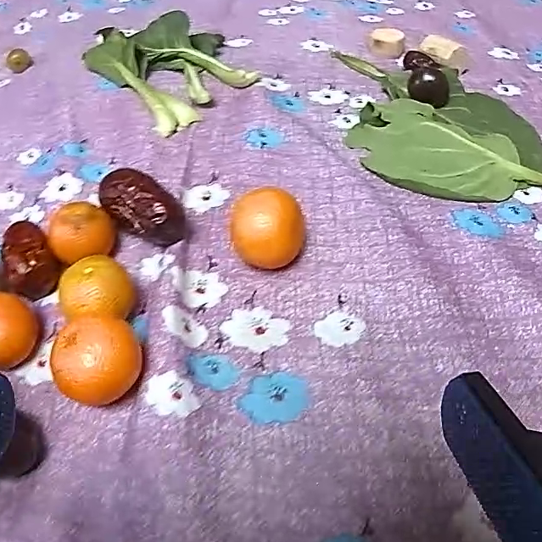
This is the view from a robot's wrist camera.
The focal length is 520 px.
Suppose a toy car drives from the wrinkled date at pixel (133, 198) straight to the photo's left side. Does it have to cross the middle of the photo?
no
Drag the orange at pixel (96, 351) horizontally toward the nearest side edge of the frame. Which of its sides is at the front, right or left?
left
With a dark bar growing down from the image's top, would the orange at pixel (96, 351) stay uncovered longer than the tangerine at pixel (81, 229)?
yes
